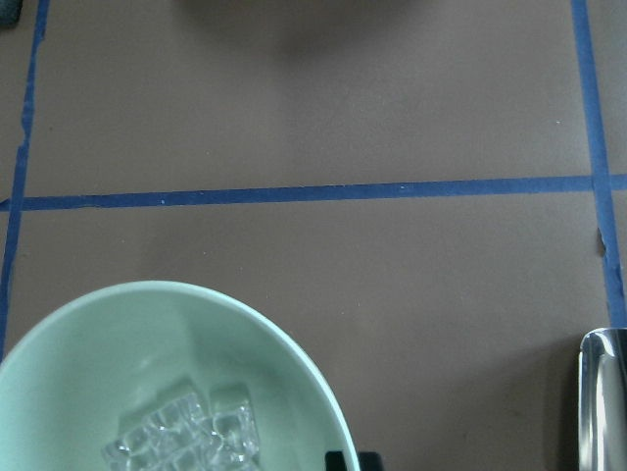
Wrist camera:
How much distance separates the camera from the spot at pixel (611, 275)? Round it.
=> Maybe 0.27m.
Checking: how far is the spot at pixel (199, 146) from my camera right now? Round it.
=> Estimated at 0.32m.
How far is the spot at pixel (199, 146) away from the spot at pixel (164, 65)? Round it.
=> ~0.07m
